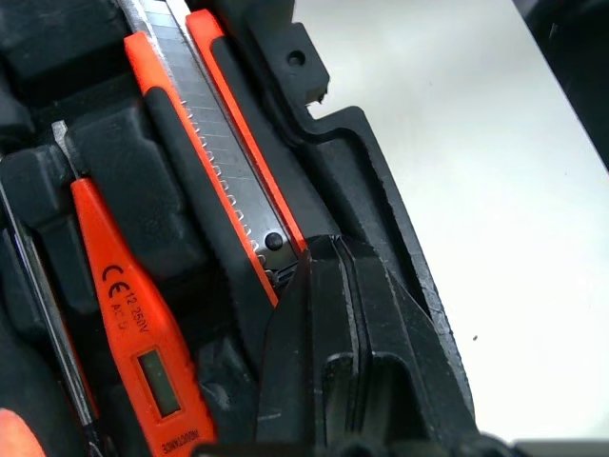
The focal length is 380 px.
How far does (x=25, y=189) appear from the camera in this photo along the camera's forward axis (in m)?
0.096

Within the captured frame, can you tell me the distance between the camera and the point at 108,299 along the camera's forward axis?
0.096 m

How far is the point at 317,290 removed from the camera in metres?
0.070

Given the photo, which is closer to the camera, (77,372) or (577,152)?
(77,372)

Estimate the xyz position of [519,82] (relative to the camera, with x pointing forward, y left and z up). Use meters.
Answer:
(0.128, -0.075, 0.051)

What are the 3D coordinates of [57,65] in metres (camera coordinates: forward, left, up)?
(0.106, 0.070, 0.047)

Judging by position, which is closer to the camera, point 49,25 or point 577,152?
point 49,25

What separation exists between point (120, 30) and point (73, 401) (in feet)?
0.334

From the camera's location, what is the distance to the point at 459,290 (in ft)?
0.389

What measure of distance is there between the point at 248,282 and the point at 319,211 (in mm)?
27

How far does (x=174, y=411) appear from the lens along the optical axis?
0.093 metres

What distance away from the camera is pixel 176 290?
104 mm

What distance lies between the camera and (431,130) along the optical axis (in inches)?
4.88

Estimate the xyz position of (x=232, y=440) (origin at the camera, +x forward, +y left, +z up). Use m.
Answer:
(0.093, 0.017, -0.053)

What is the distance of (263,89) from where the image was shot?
0.104 metres

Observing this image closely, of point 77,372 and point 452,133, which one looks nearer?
point 77,372

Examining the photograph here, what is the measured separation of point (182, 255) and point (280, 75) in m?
0.054

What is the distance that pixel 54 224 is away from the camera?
0.099m

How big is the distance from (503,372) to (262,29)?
12.4 centimetres

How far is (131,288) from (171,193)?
0.088 ft

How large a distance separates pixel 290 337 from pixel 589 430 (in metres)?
0.114
